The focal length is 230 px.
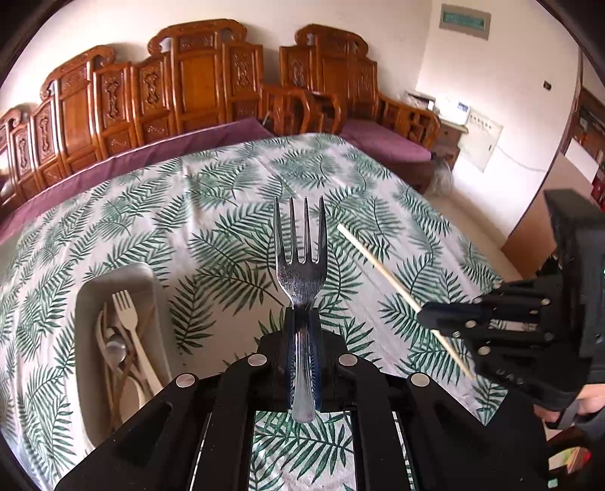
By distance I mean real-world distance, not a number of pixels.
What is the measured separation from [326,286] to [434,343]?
0.549 ft

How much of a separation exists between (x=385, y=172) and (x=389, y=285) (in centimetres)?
37.4

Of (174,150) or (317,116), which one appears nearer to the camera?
(317,116)

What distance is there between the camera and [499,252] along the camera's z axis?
48.69 inches

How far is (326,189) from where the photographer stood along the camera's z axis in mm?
460

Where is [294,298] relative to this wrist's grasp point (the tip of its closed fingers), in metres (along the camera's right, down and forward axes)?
(-0.004, -0.011, 0.000)

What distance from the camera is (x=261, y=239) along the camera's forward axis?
1.136 ft

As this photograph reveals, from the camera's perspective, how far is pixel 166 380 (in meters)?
0.193

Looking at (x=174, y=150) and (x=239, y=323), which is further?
(x=174, y=150)

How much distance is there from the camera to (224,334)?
9.58 inches

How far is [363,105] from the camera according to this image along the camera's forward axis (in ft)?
4.209

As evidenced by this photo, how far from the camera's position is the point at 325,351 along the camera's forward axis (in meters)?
0.085

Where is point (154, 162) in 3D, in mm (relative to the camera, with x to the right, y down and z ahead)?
(-587, -377, 730)

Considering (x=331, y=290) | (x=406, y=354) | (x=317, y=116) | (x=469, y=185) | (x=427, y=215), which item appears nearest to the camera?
(x=406, y=354)

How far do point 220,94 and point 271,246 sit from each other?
1070mm

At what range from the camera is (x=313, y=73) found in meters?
1.043

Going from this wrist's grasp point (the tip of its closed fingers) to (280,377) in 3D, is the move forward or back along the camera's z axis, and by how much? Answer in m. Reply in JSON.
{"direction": "back", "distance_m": 0.059}

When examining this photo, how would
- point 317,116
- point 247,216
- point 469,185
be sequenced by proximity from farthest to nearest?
1. point 469,185
2. point 317,116
3. point 247,216

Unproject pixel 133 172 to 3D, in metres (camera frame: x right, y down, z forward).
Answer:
(-0.444, -0.224, 0.465)

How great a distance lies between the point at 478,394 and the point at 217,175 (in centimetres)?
61.3

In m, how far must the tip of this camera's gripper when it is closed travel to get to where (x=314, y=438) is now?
0.151

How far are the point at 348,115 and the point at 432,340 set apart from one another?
57.29 inches

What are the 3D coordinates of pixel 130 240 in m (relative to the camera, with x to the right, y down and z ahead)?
(-0.294, -0.029, 0.318)

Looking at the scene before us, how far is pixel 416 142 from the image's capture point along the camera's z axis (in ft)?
3.758

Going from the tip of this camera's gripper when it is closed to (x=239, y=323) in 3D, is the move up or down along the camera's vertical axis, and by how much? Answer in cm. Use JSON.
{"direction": "down", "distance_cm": 4.2}

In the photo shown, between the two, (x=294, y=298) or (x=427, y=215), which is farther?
(x=427, y=215)

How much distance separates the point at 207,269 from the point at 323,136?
23.54 inches
